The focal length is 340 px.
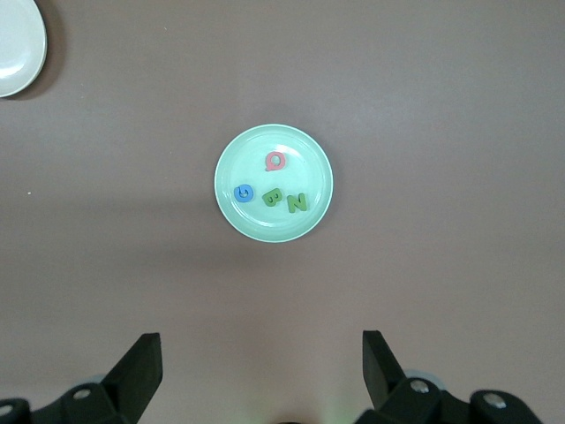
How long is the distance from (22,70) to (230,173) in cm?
38.4

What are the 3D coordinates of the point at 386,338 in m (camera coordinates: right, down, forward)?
(0.192, 0.237, 0.643)

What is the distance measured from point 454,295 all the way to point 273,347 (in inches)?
13.81

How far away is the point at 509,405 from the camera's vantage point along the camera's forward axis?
0.09m

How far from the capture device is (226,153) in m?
0.56

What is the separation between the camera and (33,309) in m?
0.65

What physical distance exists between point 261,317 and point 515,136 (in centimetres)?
54.3

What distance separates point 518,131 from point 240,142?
464mm

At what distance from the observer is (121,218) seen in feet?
2.02

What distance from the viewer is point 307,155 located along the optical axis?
57.9 cm

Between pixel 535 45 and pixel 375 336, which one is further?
pixel 535 45

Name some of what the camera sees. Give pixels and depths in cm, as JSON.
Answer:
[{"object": "mint green plate", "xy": [274, 183], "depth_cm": 59.1}]

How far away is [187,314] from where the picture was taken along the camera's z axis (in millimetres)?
646

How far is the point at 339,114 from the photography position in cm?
56.9

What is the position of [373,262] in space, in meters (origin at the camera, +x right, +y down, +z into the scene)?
(0.161, 0.089, 0.615)

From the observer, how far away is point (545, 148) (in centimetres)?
56.9

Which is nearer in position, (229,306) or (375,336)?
(375,336)

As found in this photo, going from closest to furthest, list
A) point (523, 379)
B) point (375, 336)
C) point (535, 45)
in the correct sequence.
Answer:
point (375, 336)
point (535, 45)
point (523, 379)
